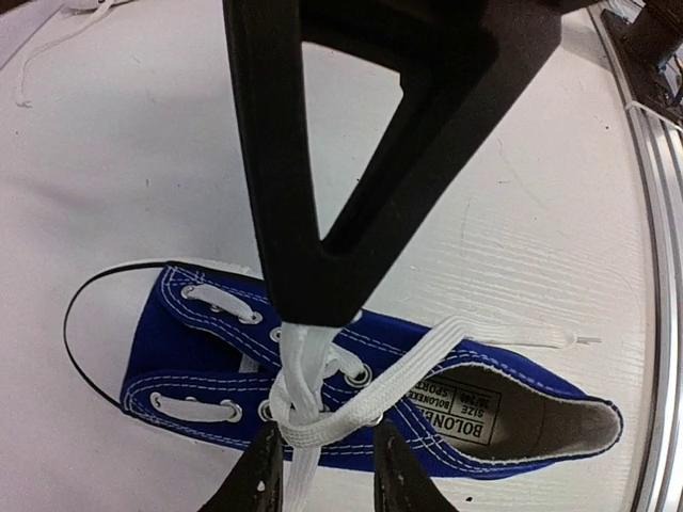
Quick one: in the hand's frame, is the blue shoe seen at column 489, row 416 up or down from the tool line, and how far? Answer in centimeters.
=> 5.1 down
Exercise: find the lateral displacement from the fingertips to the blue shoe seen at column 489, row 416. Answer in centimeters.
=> 7.5 right
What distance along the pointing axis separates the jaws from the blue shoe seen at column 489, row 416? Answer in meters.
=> 0.040
